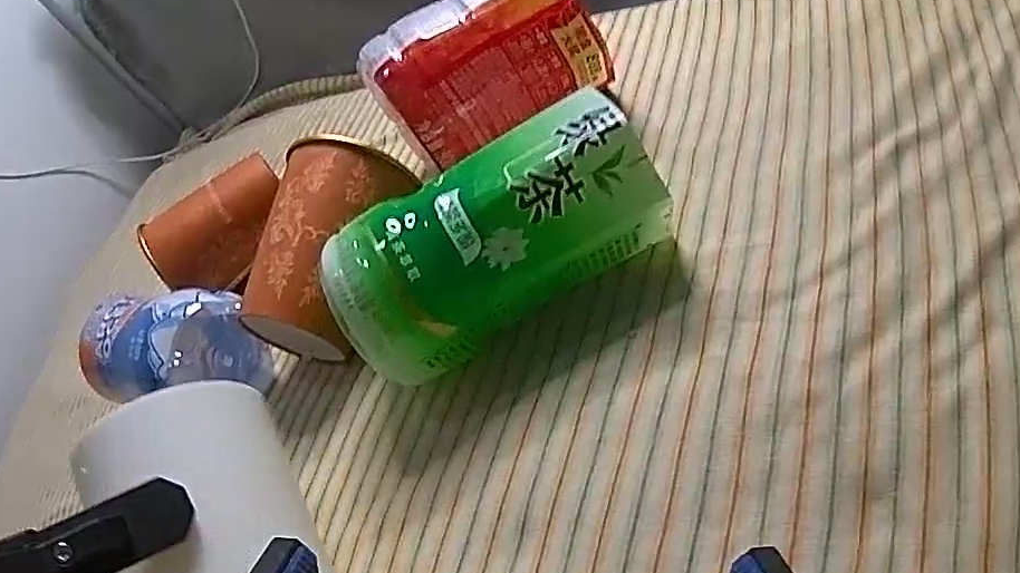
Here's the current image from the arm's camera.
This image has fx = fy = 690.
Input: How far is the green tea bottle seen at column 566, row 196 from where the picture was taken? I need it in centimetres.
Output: around 21.5 cm
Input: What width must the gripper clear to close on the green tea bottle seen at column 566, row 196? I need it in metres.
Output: around 0.056 m
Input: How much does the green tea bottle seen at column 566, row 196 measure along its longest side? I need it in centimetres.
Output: around 11.4 cm
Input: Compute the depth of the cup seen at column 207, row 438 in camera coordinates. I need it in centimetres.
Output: around 18.5 cm
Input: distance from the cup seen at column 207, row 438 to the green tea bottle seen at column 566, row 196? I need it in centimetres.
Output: around 13.3 cm
